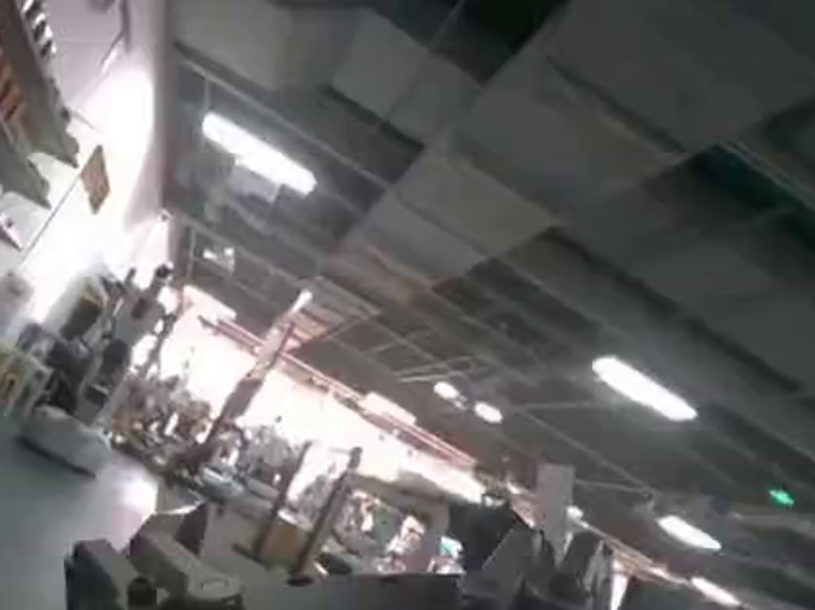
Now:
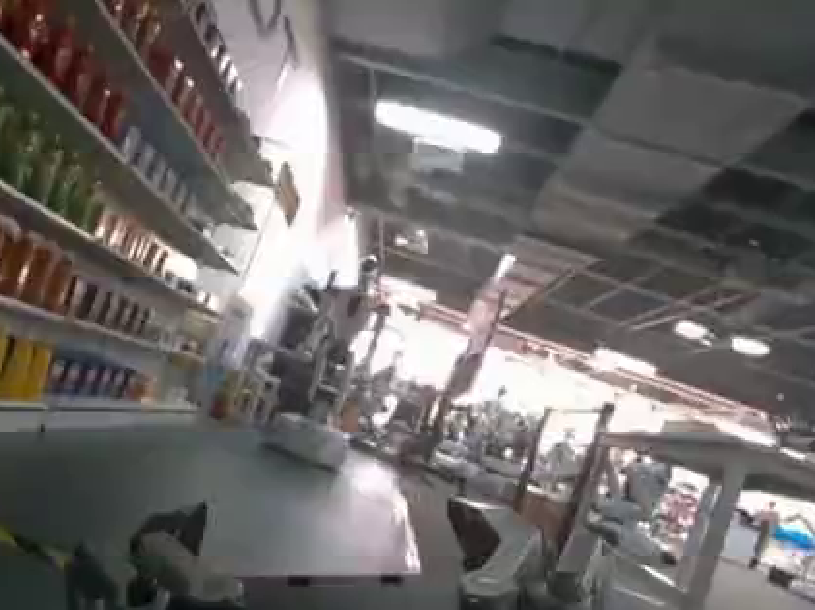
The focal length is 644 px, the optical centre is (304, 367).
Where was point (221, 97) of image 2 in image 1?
[27, 55]
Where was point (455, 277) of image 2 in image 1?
[256, 301]
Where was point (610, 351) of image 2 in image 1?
[380, 396]
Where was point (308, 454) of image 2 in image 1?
[65, 454]
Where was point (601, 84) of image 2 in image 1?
[406, 157]
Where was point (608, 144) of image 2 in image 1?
[404, 212]
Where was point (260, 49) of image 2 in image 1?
[89, 23]
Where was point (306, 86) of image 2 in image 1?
[136, 76]
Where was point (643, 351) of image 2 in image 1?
[407, 401]
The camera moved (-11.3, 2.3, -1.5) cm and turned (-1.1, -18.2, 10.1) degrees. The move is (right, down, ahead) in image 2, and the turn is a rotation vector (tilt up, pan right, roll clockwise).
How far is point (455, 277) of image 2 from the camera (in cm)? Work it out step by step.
Match in image 1: (256, 301)
Lens distortion: small
Without the rotation = (256, 301) rotated by (1.1, 18.2, -10.1) degrees = (450, 278)
Disparity in x = 450 − 455 = -5 px, too small to triangulate
Depth by eye ≈ 796.7 cm
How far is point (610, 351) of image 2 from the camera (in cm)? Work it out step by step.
Match in image 1: (380, 396)
Lens distortion: small
Without the rotation = (380, 396) rotated by (1.1, 18.2, -10.1) degrees = (605, 351)
Disparity in x = 605 − 610 = -5 px, too small to triangulate
Depth by eye ≈ 758.4 cm
